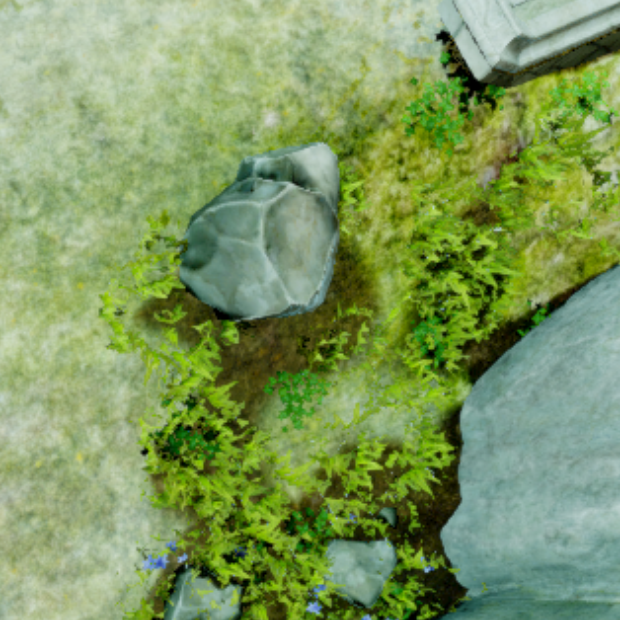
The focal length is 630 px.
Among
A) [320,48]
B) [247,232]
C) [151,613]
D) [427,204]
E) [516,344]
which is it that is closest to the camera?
[247,232]

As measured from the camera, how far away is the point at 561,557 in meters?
4.87

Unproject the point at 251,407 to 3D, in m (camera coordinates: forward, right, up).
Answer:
(5.30, -0.52, -0.85)

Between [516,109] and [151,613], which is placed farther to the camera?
[516,109]

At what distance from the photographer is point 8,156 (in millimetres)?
4420

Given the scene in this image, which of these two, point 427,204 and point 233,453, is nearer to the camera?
point 233,453

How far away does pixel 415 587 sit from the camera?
5450 millimetres

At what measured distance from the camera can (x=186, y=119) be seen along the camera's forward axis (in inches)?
194

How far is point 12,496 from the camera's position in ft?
14.0

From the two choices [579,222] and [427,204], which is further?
[579,222]

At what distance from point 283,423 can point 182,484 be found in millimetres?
1049

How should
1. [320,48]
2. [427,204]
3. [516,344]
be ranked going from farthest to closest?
[516,344]
[427,204]
[320,48]

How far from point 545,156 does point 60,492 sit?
5103 mm

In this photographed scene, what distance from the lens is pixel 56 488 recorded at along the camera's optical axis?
443cm

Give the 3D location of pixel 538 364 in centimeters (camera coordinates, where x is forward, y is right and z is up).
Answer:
(557, 190, -50)

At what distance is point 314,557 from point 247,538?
633 millimetres

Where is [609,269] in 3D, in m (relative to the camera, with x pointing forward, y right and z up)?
(6.29, 2.74, 0.33)

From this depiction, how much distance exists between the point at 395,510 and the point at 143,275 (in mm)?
3071

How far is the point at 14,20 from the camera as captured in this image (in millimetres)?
4551

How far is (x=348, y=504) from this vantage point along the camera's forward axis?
5.39 m

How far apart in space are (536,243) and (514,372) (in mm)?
1251

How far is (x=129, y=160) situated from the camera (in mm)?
4729

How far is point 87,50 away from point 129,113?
1.72ft
